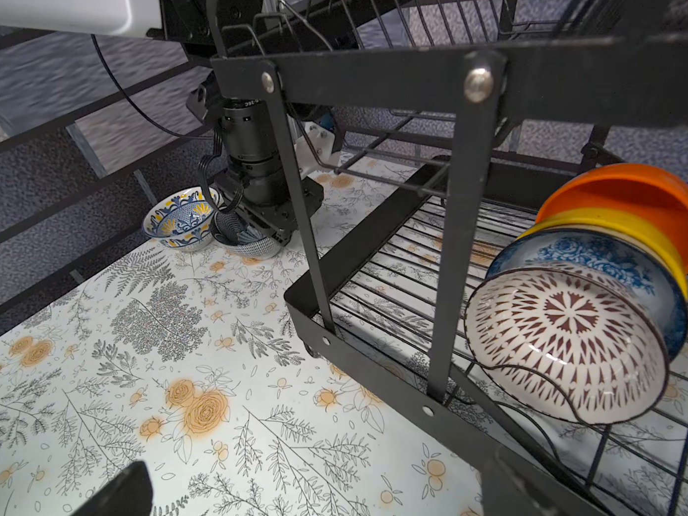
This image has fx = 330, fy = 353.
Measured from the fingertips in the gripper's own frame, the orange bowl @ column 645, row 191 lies 24.9 centimetres right, 3.6 centimetres up and 19.6 centimetres forward.
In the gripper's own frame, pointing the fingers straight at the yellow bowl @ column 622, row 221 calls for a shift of 19.8 centimetres right and 2.7 centimetres up.
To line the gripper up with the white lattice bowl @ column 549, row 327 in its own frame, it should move 18.6 centimetres right and 5.8 centimetres down.
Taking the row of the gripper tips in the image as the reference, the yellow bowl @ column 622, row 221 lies above it.
